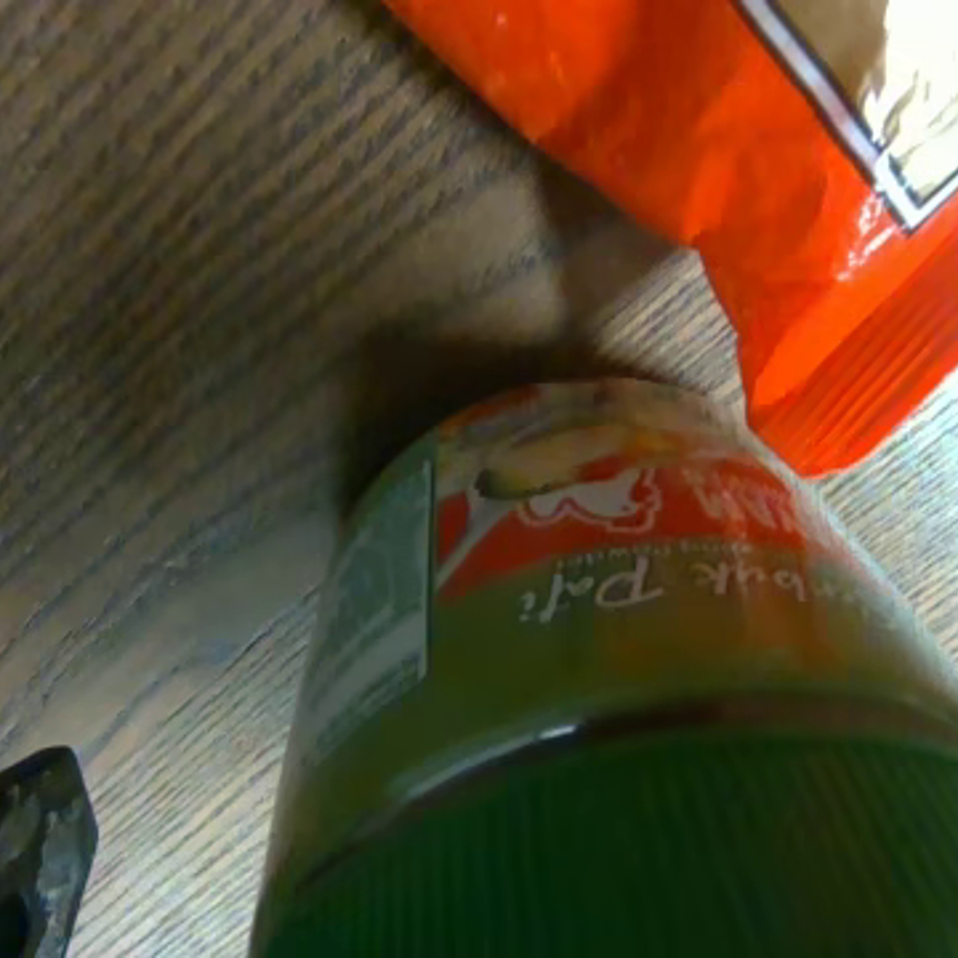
For the fingers to line up with the green-lidded jar, the hand should shift 7 mm right.
Lining the jaws up with the orange pasta bag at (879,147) requires a translation of 26 mm right and 67 mm up.
Seen from the wrist camera, the green-lidded jar sits off the gripper axis vertically, at 36 mm up.
The depth of the green-lidded jar is 50 mm.
